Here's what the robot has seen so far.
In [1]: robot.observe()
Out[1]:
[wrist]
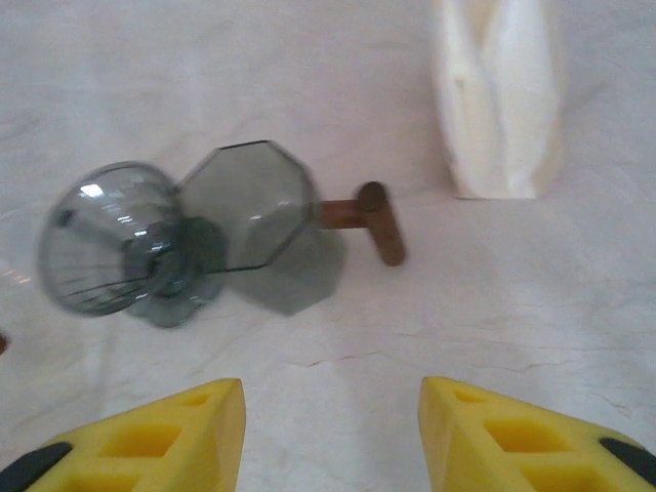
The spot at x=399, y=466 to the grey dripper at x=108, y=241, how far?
253 millimeters.
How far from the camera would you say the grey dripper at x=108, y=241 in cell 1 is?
295 millimeters.
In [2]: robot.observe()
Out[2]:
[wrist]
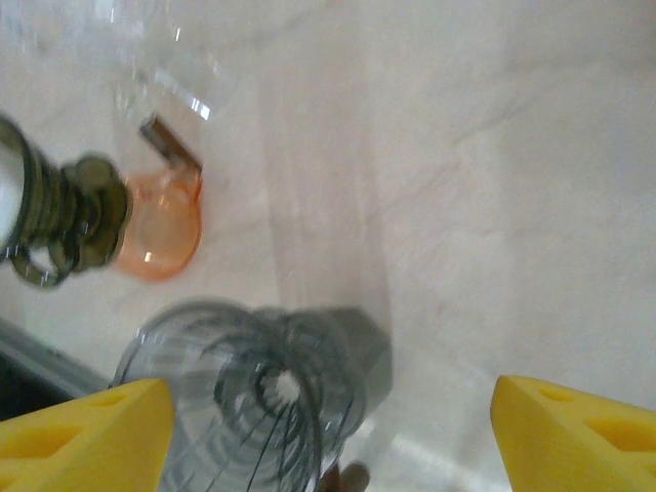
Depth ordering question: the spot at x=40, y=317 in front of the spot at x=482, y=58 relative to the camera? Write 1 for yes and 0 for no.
0
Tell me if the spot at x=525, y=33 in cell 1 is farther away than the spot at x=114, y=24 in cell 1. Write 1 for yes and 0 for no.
0
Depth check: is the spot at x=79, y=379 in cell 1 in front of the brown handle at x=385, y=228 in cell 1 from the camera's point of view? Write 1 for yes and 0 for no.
0
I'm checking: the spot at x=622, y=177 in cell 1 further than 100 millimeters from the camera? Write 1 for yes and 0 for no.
1
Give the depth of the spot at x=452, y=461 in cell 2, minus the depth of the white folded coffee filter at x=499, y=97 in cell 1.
52 millimeters.
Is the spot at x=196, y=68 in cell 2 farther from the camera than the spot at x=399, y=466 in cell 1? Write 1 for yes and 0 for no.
1
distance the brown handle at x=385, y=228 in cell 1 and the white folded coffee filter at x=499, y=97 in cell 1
102 millimeters.
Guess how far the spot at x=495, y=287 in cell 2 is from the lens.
284 millimeters.
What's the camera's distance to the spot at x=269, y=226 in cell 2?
356 millimeters.
